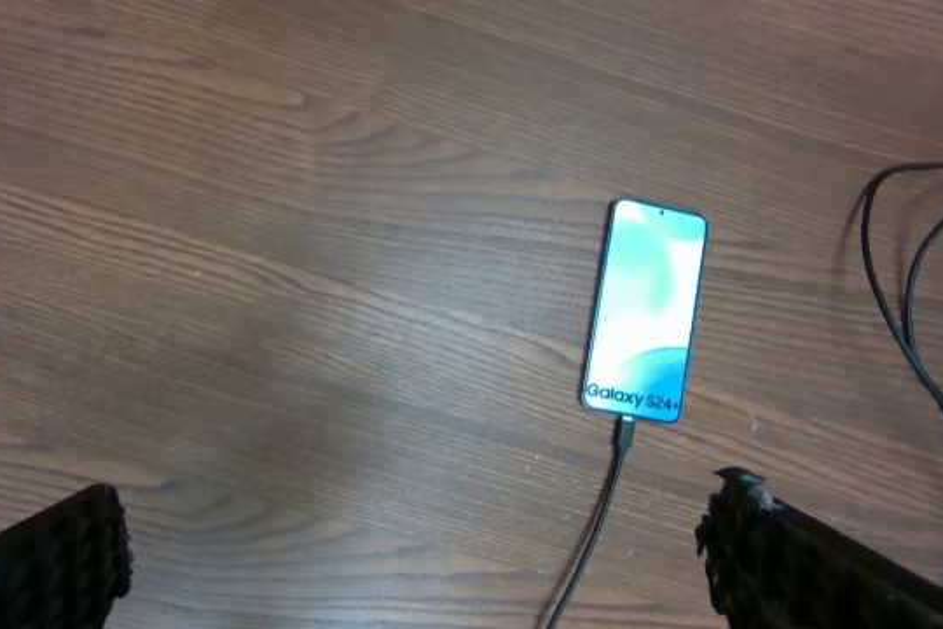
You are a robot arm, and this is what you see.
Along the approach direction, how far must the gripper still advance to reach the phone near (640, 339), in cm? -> 29.2 centimeters
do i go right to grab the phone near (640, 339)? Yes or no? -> yes
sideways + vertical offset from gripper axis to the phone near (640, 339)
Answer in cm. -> right: 17.5 centimeters; down: 12.5 centimeters
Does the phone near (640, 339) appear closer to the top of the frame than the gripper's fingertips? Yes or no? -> yes
